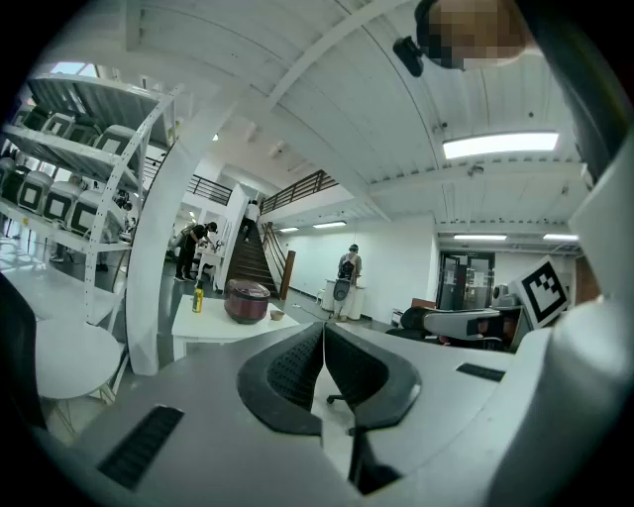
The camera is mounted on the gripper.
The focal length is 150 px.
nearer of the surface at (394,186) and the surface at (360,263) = The surface at (394,186)
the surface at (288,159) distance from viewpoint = 6.96 m
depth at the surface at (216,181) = 5.74 m
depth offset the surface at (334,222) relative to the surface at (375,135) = 2.44 m
